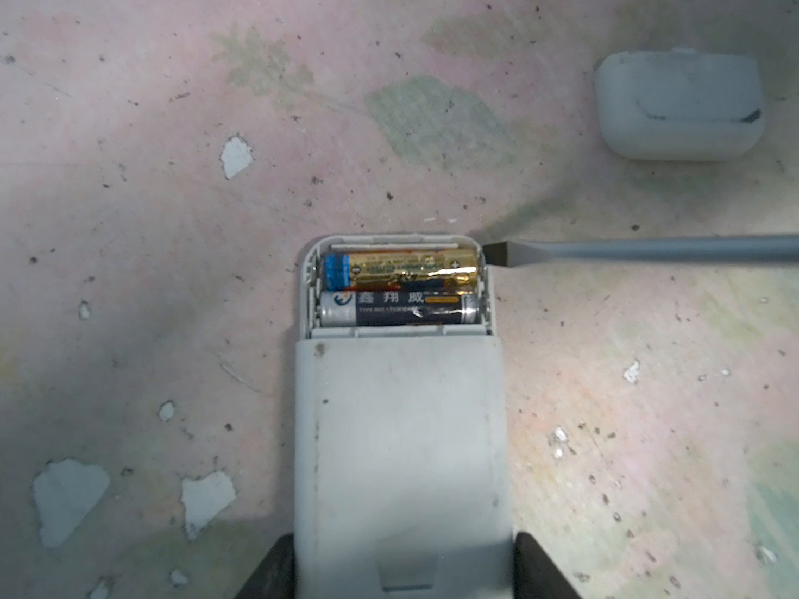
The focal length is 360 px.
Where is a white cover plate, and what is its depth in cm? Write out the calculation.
Pixel: (679, 106)
Endpoints: (597, 102), (764, 106)
Apparent size = sqrt((764 - 597)^2 + (106 - 102)^2) = 167 px
Real size: about 5.3 cm
Distance = focal length * real size / apparent size = 360 * 5.3 / 167 = 11.4 cm
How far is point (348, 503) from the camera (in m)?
0.086
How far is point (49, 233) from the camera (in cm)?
10.6
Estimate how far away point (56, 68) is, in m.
0.113
